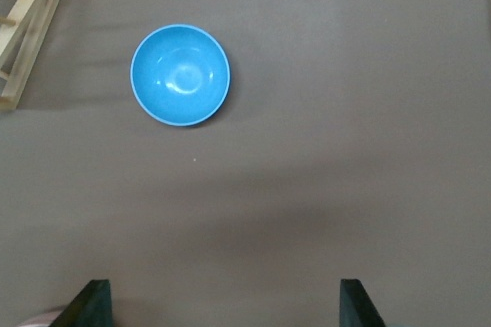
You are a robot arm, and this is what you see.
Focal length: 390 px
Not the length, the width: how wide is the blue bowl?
0.134 m.
